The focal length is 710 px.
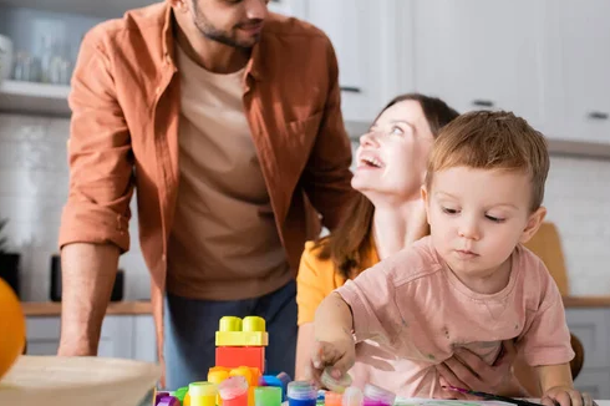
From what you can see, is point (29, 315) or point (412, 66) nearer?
point (29, 315)

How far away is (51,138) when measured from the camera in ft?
10.1

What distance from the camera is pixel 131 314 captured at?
2614 millimetres

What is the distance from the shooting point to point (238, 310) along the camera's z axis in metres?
1.86

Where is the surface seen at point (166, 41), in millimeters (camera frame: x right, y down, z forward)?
(-353, -410, 1815)

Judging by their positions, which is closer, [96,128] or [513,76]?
[96,128]

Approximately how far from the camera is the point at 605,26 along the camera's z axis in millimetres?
3778

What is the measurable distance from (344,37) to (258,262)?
163 cm

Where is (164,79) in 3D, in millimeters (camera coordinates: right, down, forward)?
(-348, -308, 1771)

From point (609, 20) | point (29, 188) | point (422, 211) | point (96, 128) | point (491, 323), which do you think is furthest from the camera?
point (609, 20)

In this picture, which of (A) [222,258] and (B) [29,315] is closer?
(A) [222,258]

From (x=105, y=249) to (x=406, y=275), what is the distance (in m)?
0.79

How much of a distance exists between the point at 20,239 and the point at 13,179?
25cm

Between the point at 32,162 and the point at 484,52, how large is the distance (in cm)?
217

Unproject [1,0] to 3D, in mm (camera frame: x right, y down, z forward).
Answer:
(-1280, -855, 3038)

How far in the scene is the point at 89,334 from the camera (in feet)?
4.80

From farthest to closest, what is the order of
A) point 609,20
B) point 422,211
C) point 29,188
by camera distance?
point 609,20, point 29,188, point 422,211

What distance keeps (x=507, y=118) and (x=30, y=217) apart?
245 centimetres

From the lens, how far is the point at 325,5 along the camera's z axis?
126 inches

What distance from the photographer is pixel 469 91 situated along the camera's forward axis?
3.43m

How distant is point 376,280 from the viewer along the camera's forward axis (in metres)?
1.03

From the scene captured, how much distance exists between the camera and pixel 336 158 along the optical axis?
76.5 inches

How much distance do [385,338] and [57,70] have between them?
2251 millimetres
